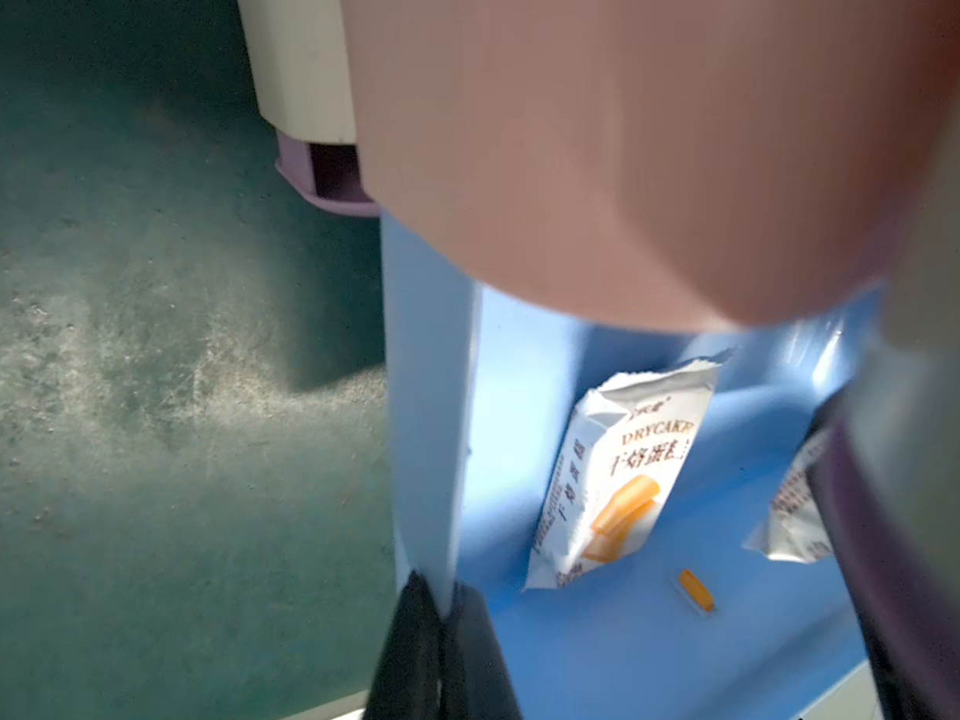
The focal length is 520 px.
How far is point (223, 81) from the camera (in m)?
0.14
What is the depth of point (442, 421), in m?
0.07
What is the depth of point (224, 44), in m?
0.14
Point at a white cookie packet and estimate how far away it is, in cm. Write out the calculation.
Position in the image: (635, 422)
Endpoints: (563, 585), (656, 373)
Size in pixels = √((656 - 563)² + (585 - 373)²) = 232 px
Actual size ≈ 6.7 cm
Depth = focal length × actual size / size in pixels = 520 × 6.7 / 232 = 15.0 cm
